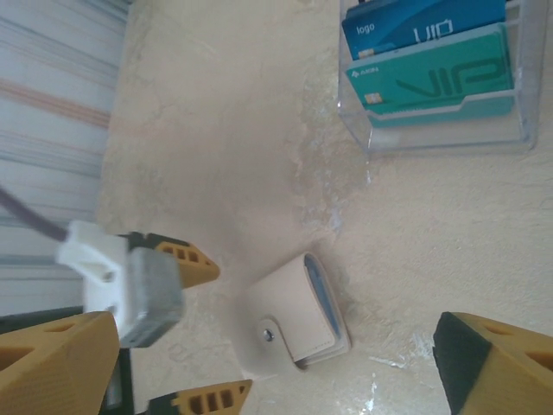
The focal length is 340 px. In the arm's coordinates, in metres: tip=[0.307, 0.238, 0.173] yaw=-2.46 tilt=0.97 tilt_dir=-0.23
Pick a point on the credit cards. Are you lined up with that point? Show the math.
Credit cards: pixel (432, 60)
Where the gripper would land if it went straight down: (453, 306)
Error right in the image ≈ 0.020 m (measured in the arm's xy plane; from this camera angle, the point appears left of the landing spot)
Error up in the image ≈ 0.134 m
Image right, in the arm's axes = (cos(yaw), sin(yaw)) = (cos(-2.46), sin(-2.46)) = (-0.777, -0.630)
Image up, in the arm's axes = (-sin(yaw), cos(yaw)) = (0.630, -0.777)
Move = error right · image right + error up · image up = 0.020 · (-0.777, -0.630) + 0.134 · (0.630, -0.777) = (0.069, -0.117) m
New position = tip + move = (0.307, 0.238) + (0.069, -0.117) = (0.376, 0.121) m
Distance to move = √(0.069² + (-0.117)²) = 0.136 m
Lined up (within 0.02 m)? 0.136 ≥ 0.02, so no
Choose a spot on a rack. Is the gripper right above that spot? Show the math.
Rack: pixel (449, 137)
Where the gripper would land if it went straight down: (453, 306)
Error right in the image ≈ 0.012 m
Error up in the image ≈ 0.106 m
Image right, in the arm's axes = (cos(yaw), sin(yaw)) = (cos(-2.46), sin(-2.46)) = (-0.777, -0.630)
Image up, in the arm's axes = (-sin(yaw), cos(yaw)) = (0.630, -0.777)
Move = error right · image right + error up · image up = 0.012 · (-0.777, -0.630) + 0.106 · (0.630, -0.777) = (0.057, -0.090) m
New position = tip + move = (0.307, 0.238) + (0.057, -0.090) = (0.364, 0.148) m
Distance to move = √(0.057² + (-0.090)²) = 0.107 m
Lined up (within 0.02 m)? 0.107 ≥ 0.02, so no
